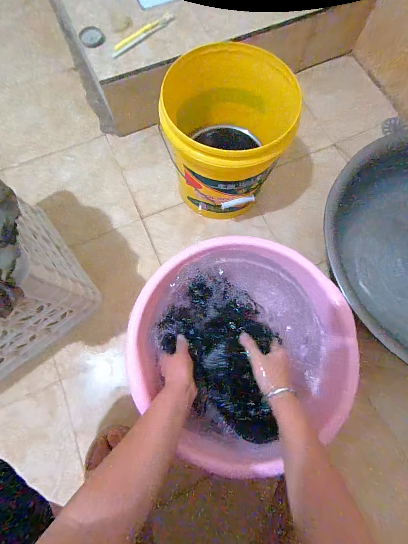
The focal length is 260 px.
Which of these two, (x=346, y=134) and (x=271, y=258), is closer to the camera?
(x=271, y=258)

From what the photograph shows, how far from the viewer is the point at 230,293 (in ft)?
1.675

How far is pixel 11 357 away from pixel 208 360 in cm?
45.1

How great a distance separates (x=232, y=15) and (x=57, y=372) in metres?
1.015

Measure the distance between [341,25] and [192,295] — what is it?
889 mm

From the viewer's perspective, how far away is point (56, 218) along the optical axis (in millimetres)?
728

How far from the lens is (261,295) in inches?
21.41

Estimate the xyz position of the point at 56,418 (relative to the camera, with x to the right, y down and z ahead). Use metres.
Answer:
(-0.327, 0.324, 0.573)

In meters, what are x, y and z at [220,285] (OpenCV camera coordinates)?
(0.032, 0.027, 0.511)

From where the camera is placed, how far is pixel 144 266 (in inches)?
26.62

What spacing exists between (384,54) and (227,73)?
541 millimetres

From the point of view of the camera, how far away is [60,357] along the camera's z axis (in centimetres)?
61.2

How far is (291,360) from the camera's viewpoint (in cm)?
52.2

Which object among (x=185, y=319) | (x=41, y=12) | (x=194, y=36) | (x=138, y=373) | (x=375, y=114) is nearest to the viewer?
(x=138, y=373)

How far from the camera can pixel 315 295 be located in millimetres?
506

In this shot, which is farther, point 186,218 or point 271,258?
point 186,218

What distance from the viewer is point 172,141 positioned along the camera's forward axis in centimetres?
47.8

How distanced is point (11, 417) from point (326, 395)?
65.2cm

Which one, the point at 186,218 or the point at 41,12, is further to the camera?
the point at 41,12

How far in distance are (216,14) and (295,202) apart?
1.813 ft

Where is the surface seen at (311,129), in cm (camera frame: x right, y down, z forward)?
(39.3, -52.0, 94.5)

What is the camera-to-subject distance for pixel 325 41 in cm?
77.6

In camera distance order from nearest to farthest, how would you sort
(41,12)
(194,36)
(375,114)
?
(194,36) → (375,114) → (41,12)
